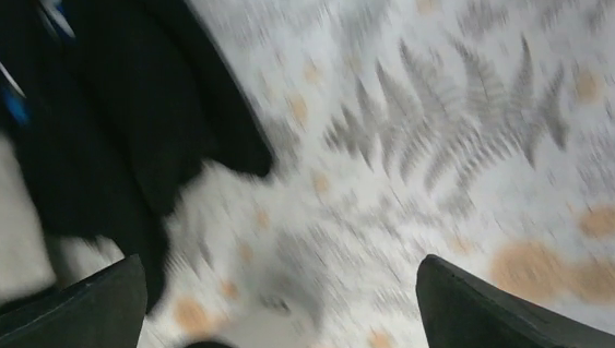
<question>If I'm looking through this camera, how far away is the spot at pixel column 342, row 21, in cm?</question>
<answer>Approximately 33 cm</answer>
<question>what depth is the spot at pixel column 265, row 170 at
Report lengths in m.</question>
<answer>Approximately 0.36 m</answer>
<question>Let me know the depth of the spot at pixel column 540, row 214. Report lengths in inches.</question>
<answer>Approximately 12 in</answer>
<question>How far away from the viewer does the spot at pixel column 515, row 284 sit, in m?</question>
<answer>Approximately 0.32 m</answer>
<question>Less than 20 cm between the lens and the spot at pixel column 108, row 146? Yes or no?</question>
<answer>No</answer>
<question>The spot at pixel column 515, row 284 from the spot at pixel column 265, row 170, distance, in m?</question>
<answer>Approximately 0.19 m</answer>
